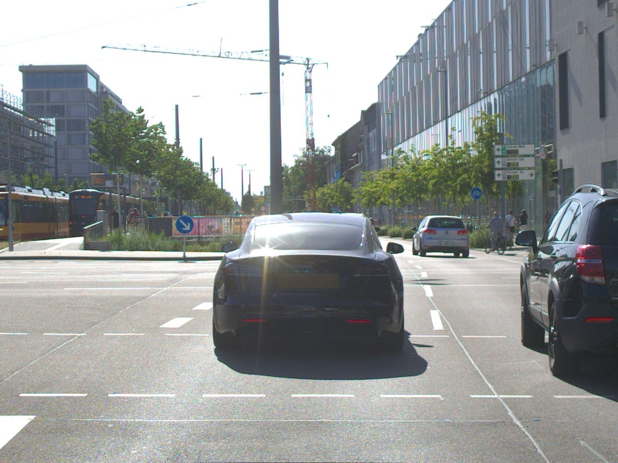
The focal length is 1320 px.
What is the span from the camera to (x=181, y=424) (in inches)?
371

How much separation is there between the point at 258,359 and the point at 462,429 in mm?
3980

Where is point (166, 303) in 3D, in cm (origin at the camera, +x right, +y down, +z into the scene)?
(-224, 112, 2073)

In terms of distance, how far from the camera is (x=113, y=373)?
12.0 meters

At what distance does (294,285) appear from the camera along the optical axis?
12.6 meters

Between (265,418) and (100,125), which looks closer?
(265,418)

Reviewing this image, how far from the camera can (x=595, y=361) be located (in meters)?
11.4

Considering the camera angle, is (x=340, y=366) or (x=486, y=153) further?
(x=486, y=153)

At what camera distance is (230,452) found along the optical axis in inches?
325

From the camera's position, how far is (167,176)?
243ft

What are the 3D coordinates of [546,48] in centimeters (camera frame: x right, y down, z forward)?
(1262, -965, 7039)

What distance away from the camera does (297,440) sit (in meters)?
8.85

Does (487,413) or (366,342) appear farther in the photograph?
(366,342)

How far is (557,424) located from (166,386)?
3.44m

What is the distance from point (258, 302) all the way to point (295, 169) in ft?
118

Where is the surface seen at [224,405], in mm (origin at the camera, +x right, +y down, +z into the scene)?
(-654, 1339, 10247)

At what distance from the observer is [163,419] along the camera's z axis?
9.55m

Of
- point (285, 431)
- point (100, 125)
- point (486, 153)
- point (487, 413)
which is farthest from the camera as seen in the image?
point (486, 153)

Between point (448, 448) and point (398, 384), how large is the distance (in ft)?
9.59

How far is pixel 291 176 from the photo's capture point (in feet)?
159

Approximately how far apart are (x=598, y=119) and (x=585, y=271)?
4927 centimetres

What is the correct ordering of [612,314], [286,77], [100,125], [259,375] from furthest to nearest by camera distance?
[100,125], [286,77], [259,375], [612,314]

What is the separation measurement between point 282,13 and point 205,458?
41170mm
